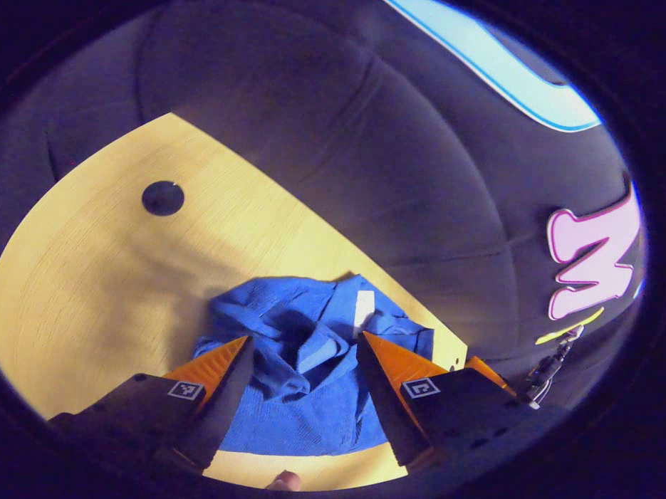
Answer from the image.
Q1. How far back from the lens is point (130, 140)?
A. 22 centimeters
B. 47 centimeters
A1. A

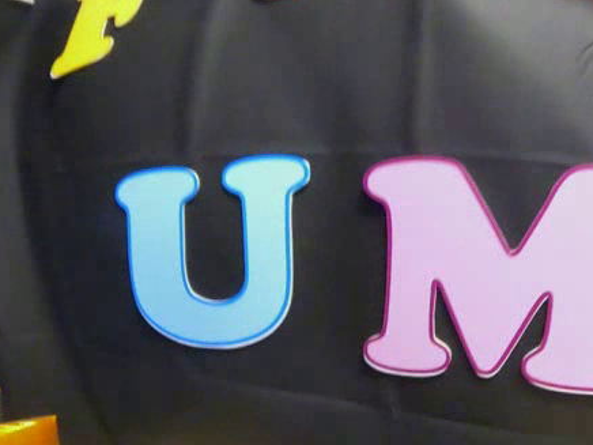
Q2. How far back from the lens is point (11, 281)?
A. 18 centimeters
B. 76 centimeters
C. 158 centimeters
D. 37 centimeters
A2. B

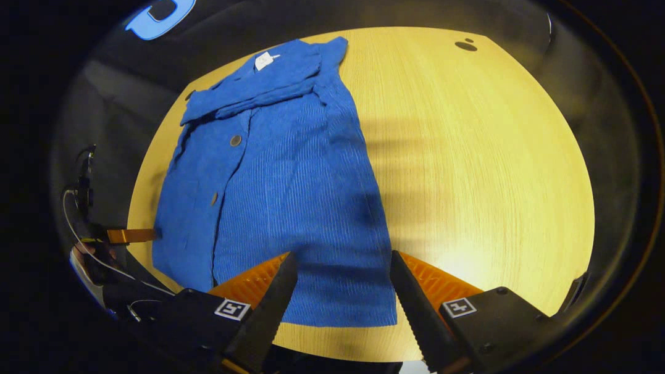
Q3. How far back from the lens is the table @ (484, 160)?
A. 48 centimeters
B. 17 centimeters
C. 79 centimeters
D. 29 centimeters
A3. B

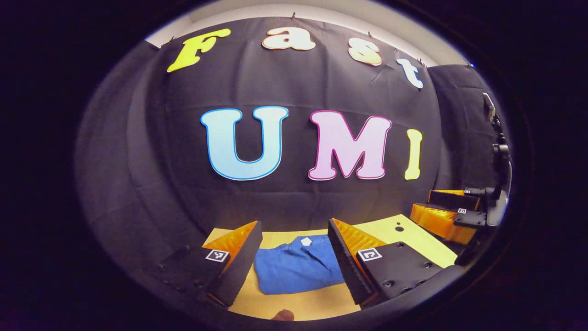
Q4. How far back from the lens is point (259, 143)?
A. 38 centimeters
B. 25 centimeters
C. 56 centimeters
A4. C

